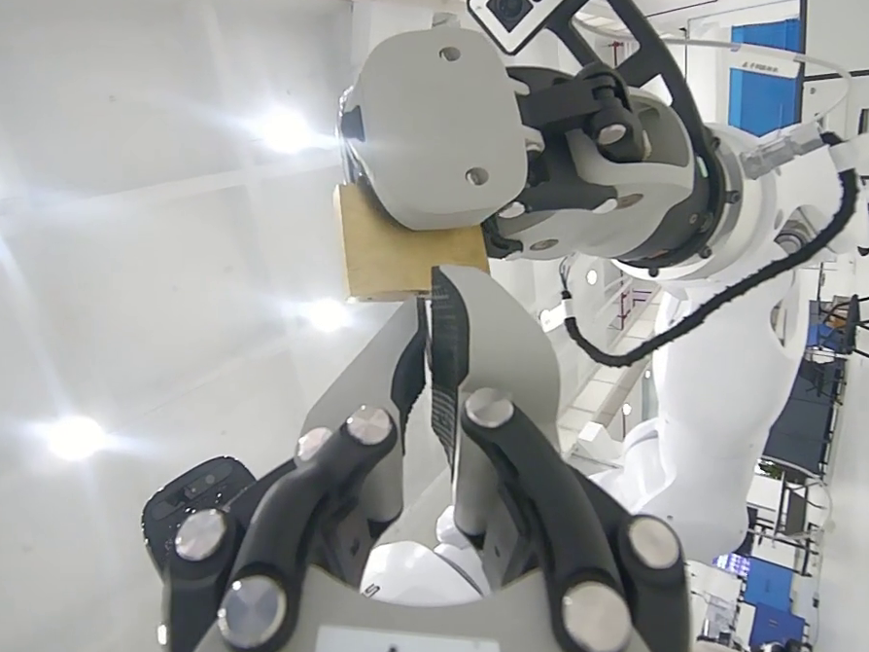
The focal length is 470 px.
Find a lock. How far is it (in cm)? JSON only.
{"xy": [393, 255], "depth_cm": 13.8}
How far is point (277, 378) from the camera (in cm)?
335.8
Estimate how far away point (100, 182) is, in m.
2.440
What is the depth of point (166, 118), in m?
2.652
